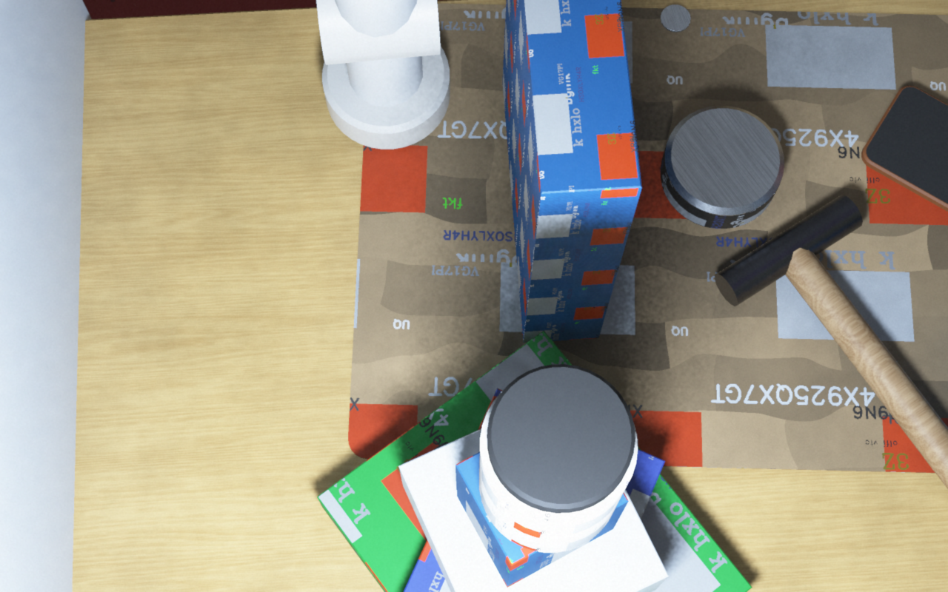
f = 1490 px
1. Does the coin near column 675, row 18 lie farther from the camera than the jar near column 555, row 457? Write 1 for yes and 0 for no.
1
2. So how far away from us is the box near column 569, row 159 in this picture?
789 millimeters or so.
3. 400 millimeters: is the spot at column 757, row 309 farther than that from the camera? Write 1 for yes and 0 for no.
1
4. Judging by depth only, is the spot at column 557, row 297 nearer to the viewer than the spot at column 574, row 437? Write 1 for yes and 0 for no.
0
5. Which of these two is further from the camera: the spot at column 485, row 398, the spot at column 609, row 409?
The spot at column 485, row 398, it's more distant.
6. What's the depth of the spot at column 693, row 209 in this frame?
Approximately 1050 millimeters.
